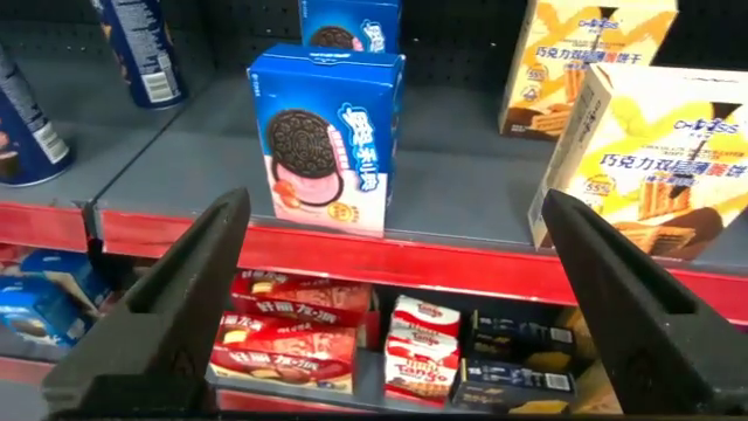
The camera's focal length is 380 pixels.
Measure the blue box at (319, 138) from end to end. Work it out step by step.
Real span ≈ 14.1 cm
Endpoints: (312, 223), (328, 49)
Span in the image = √((328 - 312)² + (223 - 49)²) = 175 px
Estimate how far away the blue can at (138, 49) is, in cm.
42.7
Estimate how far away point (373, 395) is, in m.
0.66
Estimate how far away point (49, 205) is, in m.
0.35
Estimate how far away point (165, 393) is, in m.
0.06
